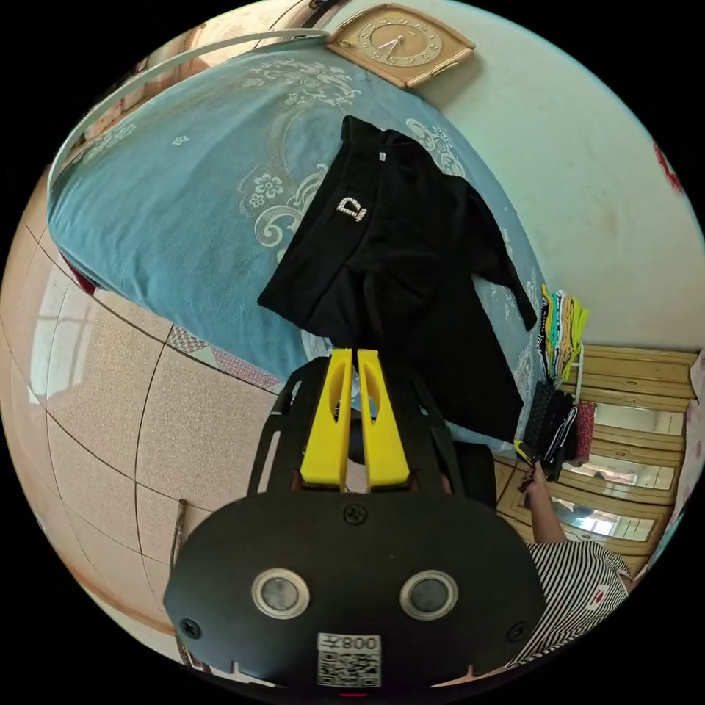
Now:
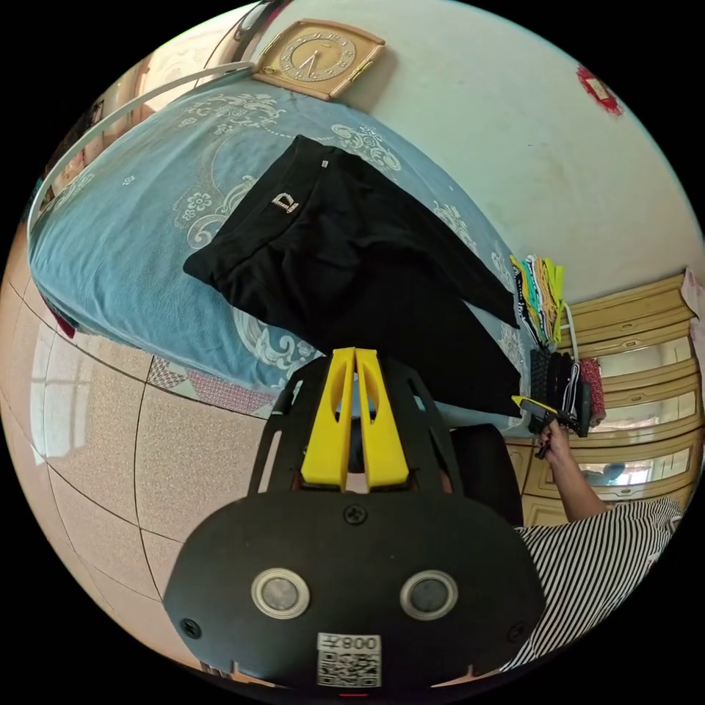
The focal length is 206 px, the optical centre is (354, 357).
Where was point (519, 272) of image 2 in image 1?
[547, 304]
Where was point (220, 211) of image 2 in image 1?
[292, 204]
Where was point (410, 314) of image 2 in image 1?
[451, 345]
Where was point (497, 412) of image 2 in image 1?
[494, 436]
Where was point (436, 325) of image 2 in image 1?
[469, 356]
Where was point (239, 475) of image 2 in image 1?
[245, 445]
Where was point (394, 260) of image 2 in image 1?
[450, 289]
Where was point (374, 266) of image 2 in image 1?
[433, 294]
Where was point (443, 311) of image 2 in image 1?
[477, 343]
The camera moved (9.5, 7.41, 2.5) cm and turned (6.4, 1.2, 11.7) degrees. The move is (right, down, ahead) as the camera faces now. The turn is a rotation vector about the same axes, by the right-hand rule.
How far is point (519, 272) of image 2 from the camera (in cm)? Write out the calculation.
In image 1: (547, 304)
Lens distortion: too large to triangulate
Estimated depth: about 111.5 cm
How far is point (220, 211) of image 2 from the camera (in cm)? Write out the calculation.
In image 1: (292, 204)
Lens distortion: too large to triangulate
Estimated depth: about 27.7 cm
